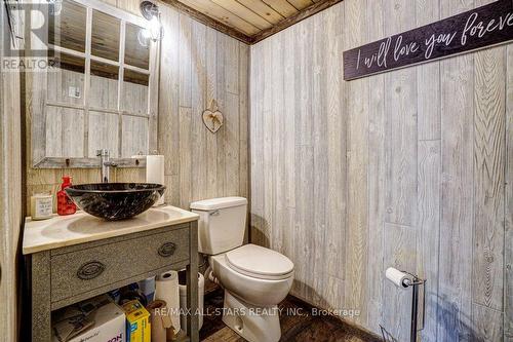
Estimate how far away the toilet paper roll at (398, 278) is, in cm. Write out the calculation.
Edges: (385, 272), (412, 283)
Actual span ≈ 14.5 cm
Span in the image = √((412 - 385)² + (283 - 272)²) = 29 px
Focal length ≈ 240 px
Depth = focal length × actual span / span in the image = 240 × 14.5 / 29 = 120.0 cm
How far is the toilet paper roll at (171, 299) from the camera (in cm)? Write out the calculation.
Edges: (173, 270), (175, 333)
Actual span ≈ 35.9 cm
Span in the image = √((175 - 173)² + (333 - 270)²) = 63 px
Depth = focal length × actual span / span in the image = 240 × 35.9 / 63 = 136.8 cm
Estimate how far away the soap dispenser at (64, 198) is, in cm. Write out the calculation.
Edges: (66, 175), (66, 215)
Actual span ≈ 20.2 cm
Span in the image = 215 - 175 = 40 px
Depth = focal length × actual span / span in the image = 240 × 20.2 / 40 = 121.2 cm
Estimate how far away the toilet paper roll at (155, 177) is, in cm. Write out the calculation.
Edges: (155, 154), (155, 206)
Actual span ≈ 30.8 cm
Span in the image = 206 - 154 = 52 px
Depth = focal length × actual span / span in the image = 240 × 30.8 / 52 = 142.2 cm
